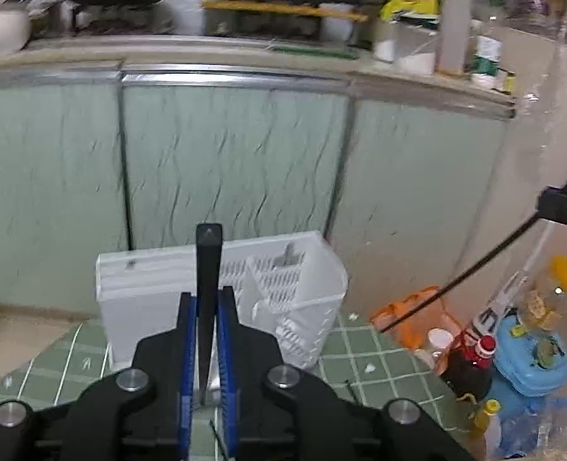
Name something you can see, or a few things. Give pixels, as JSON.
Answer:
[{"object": "thin black chopstick", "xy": [482, 263]}]

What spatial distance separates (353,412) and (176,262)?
31.0cm

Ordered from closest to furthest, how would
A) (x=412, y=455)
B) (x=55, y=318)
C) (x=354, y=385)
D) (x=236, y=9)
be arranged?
(x=412, y=455)
(x=354, y=385)
(x=236, y=9)
(x=55, y=318)

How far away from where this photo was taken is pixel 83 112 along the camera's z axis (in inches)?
25.56

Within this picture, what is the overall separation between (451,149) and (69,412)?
90.8 cm

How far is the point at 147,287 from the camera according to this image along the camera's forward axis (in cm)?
32.7

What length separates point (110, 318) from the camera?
32.3 cm

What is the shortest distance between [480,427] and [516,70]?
76.8cm

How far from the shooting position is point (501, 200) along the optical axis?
878 millimetres

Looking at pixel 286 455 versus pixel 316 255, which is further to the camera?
pixel 316 255

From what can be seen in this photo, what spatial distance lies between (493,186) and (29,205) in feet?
3.717

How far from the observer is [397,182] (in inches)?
33.39

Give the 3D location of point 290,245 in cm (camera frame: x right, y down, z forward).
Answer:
(0.8, 1.7, 43.4)

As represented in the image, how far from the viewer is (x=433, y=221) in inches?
36.75

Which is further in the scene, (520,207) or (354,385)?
(520,207)

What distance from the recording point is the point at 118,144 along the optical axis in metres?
0.701

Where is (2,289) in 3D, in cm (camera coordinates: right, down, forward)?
(-75.9, 17.7, 85.4)

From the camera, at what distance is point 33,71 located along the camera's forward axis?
58.0 cm
